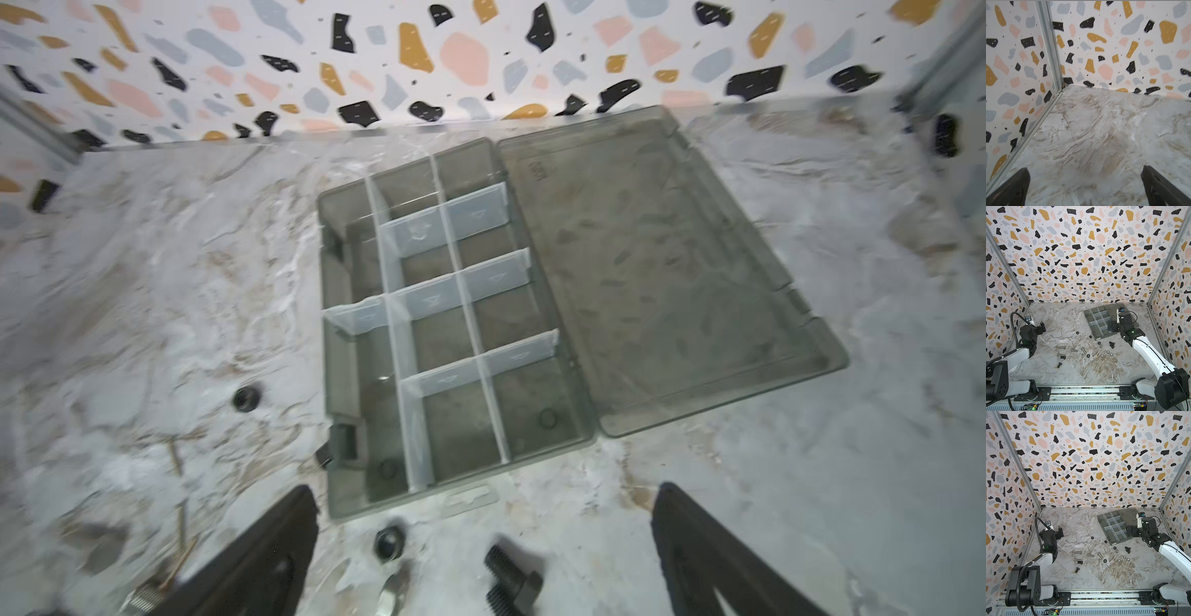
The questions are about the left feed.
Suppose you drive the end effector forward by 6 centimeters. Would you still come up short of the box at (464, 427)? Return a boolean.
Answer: True
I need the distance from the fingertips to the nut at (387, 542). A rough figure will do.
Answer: Approx. 22 centimeters.
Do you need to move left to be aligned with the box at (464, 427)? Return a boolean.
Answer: True
